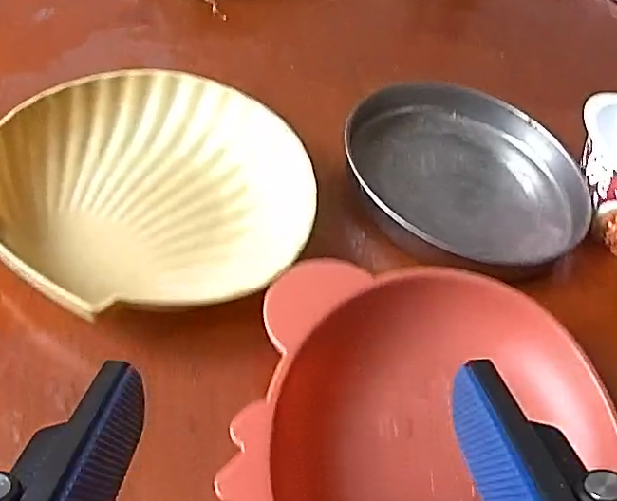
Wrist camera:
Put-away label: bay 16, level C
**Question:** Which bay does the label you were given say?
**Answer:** The label says bay 16.

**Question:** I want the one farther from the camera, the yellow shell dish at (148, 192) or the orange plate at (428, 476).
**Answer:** Between the orange plate at (428, 476) and the yellow shell dish at (148, 192), the one that lies farther from the camera is the yellow shell dish.

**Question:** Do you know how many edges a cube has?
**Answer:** A cube has 12 edges.

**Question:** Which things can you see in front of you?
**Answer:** I can see a gold shell-shaped dish, a dark round pan, a red dish with a wavy edge, part of a white and red object, and my gripper fingers.

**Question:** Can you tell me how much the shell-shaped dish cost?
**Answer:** I can't tell what it cost from a photo.

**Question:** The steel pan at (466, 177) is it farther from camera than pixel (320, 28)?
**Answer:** no

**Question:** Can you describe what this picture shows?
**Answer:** It shows a few shallow dishes and a pan set out on a shiny reddish-brown surface, with two gripper fingers reaching in from the bottom.

